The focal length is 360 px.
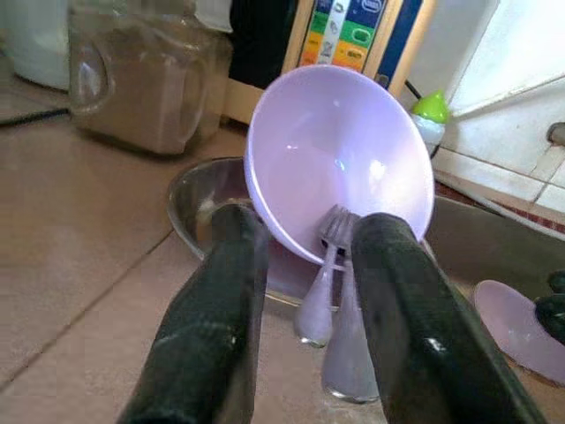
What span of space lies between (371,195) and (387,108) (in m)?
0.068

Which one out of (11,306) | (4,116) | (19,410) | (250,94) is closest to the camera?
(19,410)

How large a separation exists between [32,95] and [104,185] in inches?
7.67

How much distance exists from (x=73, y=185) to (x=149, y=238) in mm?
79

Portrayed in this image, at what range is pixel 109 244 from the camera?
0.212 m

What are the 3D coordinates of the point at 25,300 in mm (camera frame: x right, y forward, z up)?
(-121, 165, -40)

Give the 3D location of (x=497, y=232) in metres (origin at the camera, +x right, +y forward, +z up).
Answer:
(0.294, 0.489, -0.026)

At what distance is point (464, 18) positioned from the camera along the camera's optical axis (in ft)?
1.561

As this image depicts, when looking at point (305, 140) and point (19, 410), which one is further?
point (305, 140)

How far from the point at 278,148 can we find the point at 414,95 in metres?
0.337

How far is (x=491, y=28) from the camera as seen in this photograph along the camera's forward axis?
0.476 meters

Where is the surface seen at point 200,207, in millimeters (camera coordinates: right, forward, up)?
(-58, 248, 5)

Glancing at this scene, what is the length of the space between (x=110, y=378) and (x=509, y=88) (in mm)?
578

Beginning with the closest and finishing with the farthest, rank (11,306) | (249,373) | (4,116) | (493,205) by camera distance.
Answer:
(249,373)
(11,306)
(4,116)
(493,205)

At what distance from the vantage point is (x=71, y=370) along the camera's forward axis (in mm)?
143

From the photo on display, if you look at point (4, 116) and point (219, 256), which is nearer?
point (219, 256)

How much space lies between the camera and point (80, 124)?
309 millimetres

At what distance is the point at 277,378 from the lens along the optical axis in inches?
6.49

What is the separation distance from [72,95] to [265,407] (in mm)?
292

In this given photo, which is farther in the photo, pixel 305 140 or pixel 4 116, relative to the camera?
pixel 4 116

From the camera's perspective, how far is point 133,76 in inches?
11.18

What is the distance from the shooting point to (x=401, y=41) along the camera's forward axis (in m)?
0.360

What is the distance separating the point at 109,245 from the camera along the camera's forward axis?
0.695 ft
